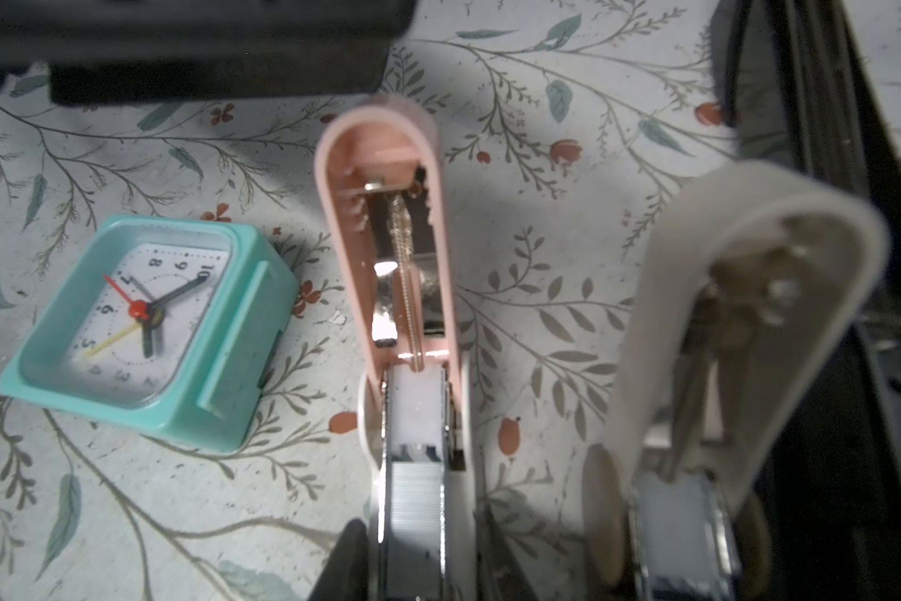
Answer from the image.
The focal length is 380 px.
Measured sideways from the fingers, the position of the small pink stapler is 0.7 cm to the left.
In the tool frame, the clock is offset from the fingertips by 7.6 cm to the left, 3.3 cm up and 3.2 cm forward.
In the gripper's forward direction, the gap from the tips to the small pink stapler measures 1.1 cm.
